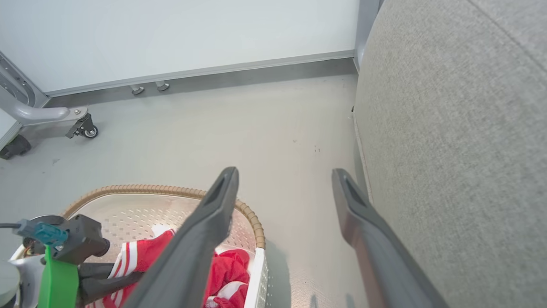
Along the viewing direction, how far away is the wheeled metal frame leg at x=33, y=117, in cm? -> 60.4 centimeters
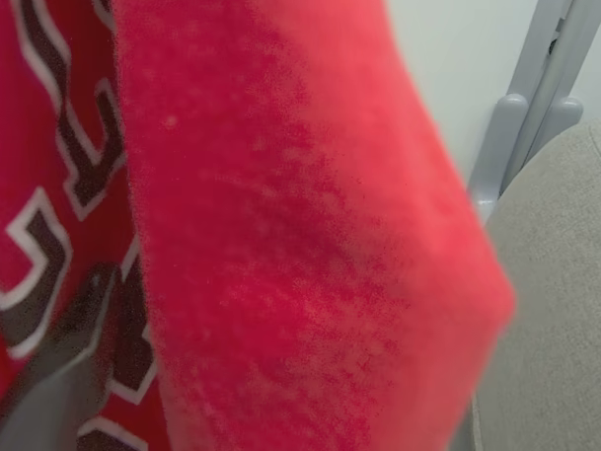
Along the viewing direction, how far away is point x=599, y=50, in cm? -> 69.2 centimeters
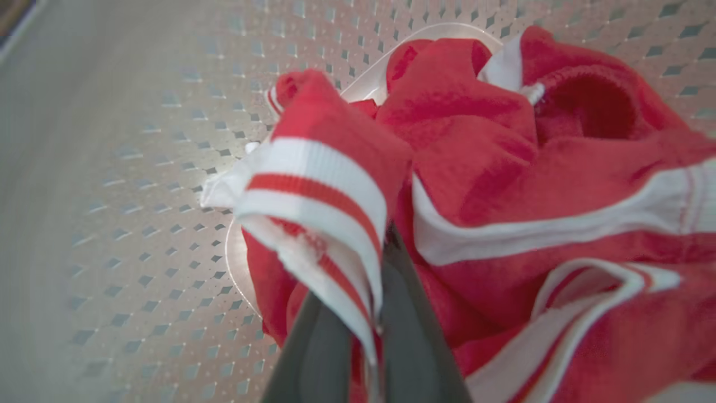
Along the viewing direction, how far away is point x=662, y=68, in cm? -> 12.2 centimeters
